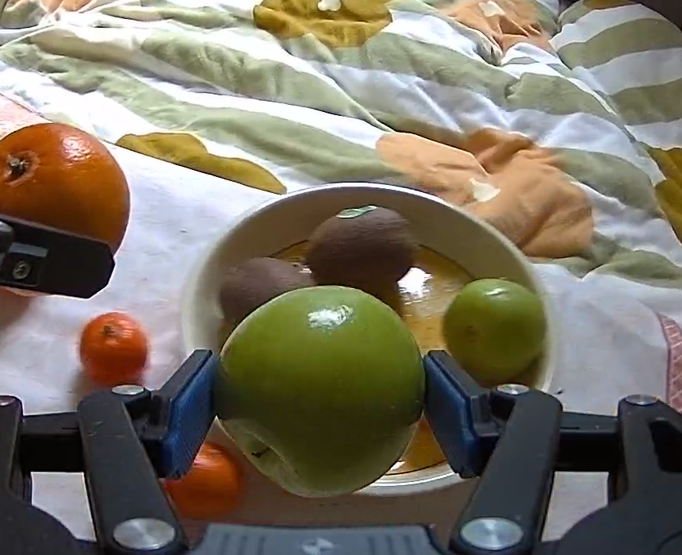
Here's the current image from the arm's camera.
When the bowl at pixel <220, 259> and the apple at pixel <319, 390> are compared by camera distance, the farther is the bowl.
The range from the camera to the point at <55, 484> is 0.256 m.
The camera's distance to the point at <131, 176> comes out to 0.412 m.
